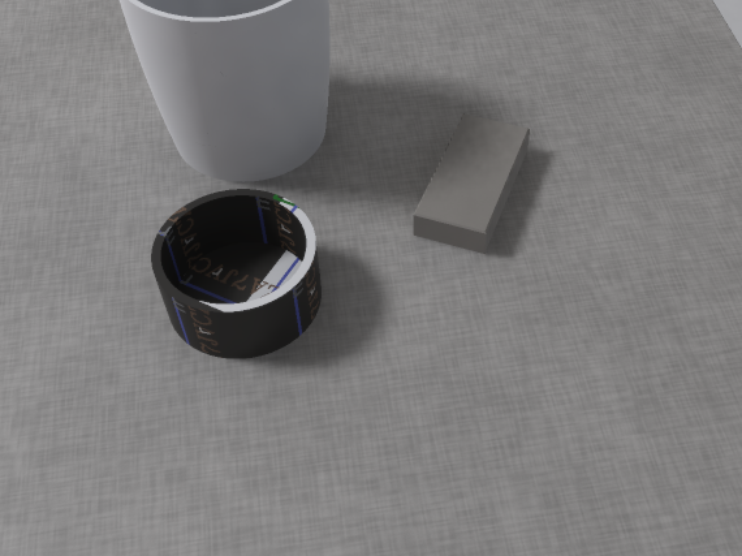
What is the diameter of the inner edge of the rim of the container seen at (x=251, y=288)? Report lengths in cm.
5.9
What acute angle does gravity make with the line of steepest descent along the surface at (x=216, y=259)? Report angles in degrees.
90
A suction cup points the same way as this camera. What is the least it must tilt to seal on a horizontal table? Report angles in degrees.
40
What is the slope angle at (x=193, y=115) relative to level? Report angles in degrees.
85
